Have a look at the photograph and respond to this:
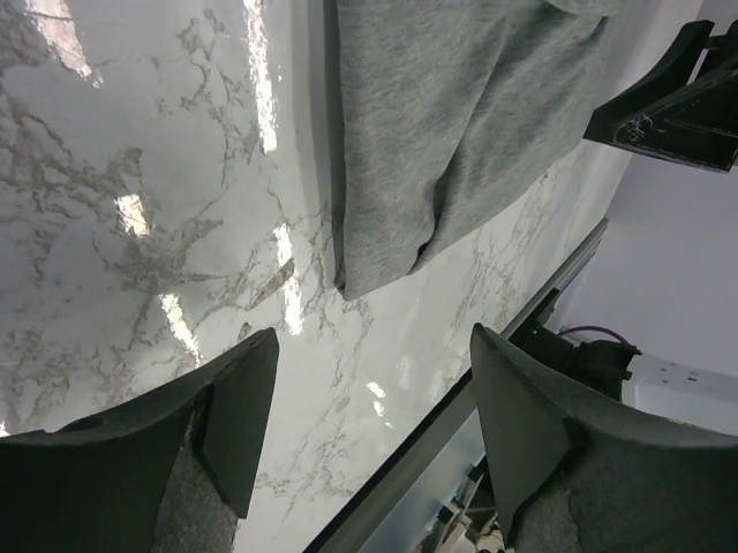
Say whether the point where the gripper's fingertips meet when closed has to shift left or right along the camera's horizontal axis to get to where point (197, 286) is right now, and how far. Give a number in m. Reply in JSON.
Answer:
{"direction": "left", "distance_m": 0.056}

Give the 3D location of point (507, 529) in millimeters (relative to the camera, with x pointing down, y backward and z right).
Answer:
(59, -105, 31)

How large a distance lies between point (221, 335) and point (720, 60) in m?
0.382

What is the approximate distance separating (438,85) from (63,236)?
0.129 m

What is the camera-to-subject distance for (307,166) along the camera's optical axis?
15.9cm

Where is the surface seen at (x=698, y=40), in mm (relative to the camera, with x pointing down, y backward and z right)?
(-177, -333, 240)

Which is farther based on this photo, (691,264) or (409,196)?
(691,264)

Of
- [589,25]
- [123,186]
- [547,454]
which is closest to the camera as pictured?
[547,454]

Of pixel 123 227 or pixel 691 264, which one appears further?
pixel 691 264

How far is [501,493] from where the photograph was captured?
0.110 meters

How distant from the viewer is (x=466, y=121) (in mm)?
183

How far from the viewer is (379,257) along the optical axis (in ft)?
0.635

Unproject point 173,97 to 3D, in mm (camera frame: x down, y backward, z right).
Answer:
(-45, -111, -50)

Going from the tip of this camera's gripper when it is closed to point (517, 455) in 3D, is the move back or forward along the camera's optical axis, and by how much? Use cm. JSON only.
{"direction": "back", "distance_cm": 5.2}

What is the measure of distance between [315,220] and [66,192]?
88mm

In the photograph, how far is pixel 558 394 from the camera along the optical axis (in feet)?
0.286

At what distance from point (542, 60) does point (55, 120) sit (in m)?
0.192

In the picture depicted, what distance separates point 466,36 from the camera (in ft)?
0.557

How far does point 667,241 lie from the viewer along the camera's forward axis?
2.453ft

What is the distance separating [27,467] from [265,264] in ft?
0.406

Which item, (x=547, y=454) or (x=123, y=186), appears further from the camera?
(x=123, y=186)

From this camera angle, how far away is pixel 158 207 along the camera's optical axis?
12.2 cm

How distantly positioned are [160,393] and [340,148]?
11.0 cm

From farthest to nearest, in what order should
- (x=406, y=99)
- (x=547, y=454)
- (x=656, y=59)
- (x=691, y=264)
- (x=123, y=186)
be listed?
(x=691, y=264) → (x=656, y=59) → (x=406, y=99) → (x=123, y=186) → (x=547, y=454)

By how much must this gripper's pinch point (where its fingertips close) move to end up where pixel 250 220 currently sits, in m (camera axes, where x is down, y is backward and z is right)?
(-0.038, -0.001, -0.040)

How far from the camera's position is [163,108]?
11.0cm

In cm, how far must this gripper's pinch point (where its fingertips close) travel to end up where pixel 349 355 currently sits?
11.3
